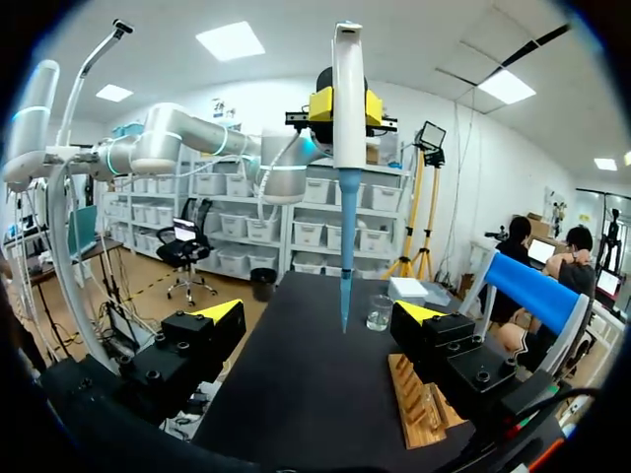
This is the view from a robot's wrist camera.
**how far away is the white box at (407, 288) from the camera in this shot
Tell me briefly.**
0.6 metres.

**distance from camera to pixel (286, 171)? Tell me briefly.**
Pixel (286, 171) sits about 0.4 metres away.

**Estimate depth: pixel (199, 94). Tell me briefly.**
Around 2.3 metres.

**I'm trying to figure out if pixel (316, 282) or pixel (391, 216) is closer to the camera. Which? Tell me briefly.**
Pixel (316, 282), by the look of it.

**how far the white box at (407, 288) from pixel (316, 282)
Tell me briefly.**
Somewhere around 0.3 metres.

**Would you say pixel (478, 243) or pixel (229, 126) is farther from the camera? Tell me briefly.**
Pixel (229, 126) is further.

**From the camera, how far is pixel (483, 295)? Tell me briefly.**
That's 1.3 metres.

